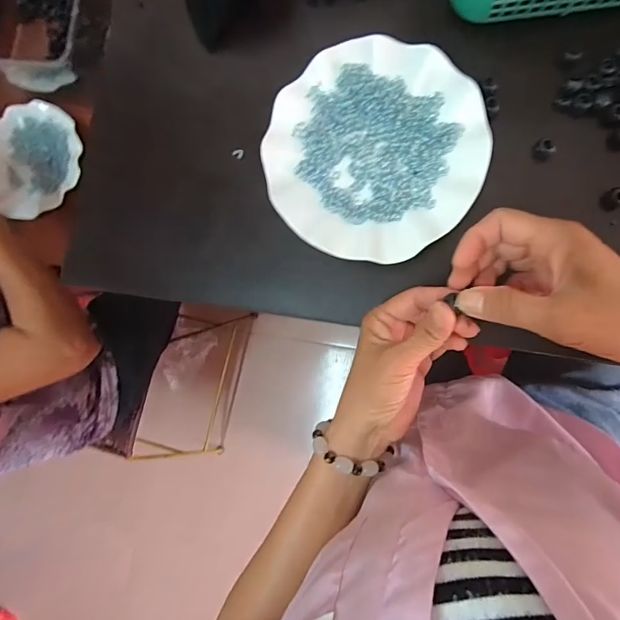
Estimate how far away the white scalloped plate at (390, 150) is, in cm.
34.4
